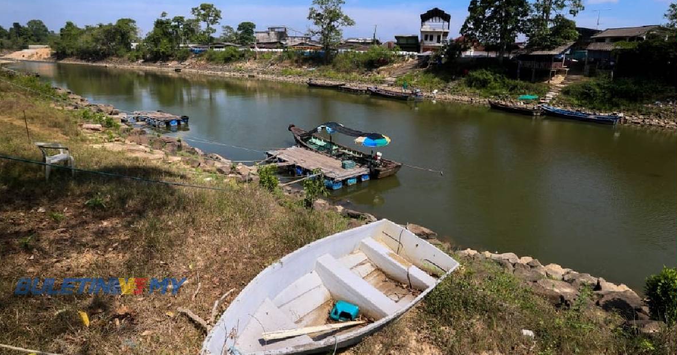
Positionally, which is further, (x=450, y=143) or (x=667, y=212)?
(x=450, y=143)

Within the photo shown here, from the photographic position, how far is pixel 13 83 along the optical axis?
20.0 metres

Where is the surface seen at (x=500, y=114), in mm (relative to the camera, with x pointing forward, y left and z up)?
(31197, -13220, 5145)

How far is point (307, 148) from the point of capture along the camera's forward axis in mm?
17240

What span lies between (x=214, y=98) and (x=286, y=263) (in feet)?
110

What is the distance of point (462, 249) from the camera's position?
35.5 ft

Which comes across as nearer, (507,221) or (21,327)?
(21,327)

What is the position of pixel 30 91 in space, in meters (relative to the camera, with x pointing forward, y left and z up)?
(19.74, 16.01, 4.46)

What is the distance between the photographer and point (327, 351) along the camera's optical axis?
4.59 meters

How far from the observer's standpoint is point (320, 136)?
2176cm

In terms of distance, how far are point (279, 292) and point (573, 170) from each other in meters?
17.2

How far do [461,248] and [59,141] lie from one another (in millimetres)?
12699

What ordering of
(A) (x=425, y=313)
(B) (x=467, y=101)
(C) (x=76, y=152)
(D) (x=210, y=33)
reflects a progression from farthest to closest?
1. (D) (x=210, y=33)
2. (B) (x=467, y=101)
3. (C) (x=76, y=152)
4. (A) (x=425, y=313)

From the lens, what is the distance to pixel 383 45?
55364 millimetres

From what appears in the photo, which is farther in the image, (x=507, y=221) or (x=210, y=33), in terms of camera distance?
(x=210, y=33)

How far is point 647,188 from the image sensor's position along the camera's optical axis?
15.9 m

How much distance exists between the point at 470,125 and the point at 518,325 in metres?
23.6

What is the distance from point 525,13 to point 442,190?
2937 centimetres

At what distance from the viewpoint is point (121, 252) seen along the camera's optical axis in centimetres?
583

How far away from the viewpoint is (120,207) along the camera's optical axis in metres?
7.07

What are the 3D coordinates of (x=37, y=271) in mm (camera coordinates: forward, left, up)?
(5148, 4090, -1272)

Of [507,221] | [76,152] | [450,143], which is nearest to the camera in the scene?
[76,152]

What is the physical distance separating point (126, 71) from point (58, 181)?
63.2 meters
